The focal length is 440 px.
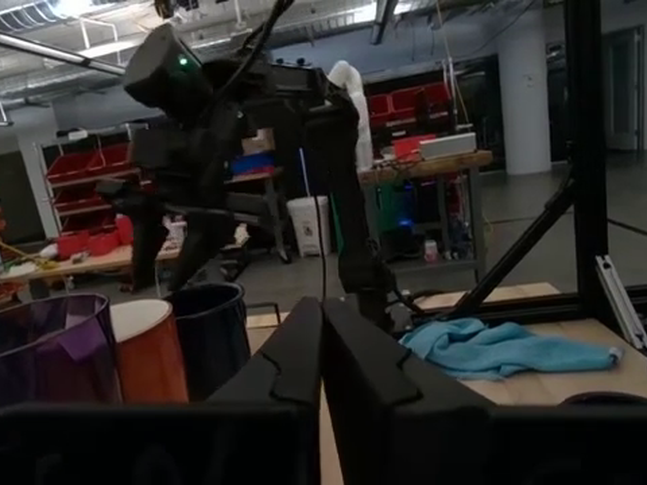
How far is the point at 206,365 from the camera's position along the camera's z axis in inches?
14.96

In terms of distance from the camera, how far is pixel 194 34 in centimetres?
461.1

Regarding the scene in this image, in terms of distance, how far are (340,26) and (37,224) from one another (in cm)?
413.7

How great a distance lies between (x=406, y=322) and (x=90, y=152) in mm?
4808

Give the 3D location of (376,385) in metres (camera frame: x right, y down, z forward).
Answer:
(0.008, 0.021, 0.065)

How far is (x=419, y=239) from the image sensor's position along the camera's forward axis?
3.27 m

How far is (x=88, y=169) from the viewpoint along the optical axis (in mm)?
4584

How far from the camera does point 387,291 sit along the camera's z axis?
2.570 feet

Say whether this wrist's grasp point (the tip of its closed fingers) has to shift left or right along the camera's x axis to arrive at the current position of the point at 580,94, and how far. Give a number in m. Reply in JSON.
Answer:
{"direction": "right", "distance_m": 0.388}

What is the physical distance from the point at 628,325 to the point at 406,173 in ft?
5.62

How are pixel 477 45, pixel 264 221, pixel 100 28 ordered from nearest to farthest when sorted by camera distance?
pixel 264 221 < pixel 100 28 < pixel 477 45

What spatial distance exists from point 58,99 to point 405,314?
219.49 inches

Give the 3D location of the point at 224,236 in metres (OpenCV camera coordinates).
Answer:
(-0.094, -0.006, 0.404)

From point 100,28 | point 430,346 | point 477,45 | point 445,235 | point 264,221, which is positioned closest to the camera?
point 264,221

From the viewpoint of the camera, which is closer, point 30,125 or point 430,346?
point 430,346

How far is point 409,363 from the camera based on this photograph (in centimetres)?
7.3

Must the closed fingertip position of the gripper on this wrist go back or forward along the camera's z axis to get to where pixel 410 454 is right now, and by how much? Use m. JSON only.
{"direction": "back", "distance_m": 0.056}

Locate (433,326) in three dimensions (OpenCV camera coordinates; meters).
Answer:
(0.178, 0.138, 0.730)

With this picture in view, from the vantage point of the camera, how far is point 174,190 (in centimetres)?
40.4

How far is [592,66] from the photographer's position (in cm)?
68.5

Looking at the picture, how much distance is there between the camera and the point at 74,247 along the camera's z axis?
2.64m

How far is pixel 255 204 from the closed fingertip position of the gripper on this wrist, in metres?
0.29

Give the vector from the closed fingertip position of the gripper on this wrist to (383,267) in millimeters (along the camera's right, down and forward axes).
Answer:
(101, 24, 661)

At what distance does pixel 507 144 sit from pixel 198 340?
560.8 centimetres

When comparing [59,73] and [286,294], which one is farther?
[59,73]

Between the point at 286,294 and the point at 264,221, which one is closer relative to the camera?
the point at 264,221

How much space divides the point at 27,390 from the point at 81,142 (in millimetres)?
5489
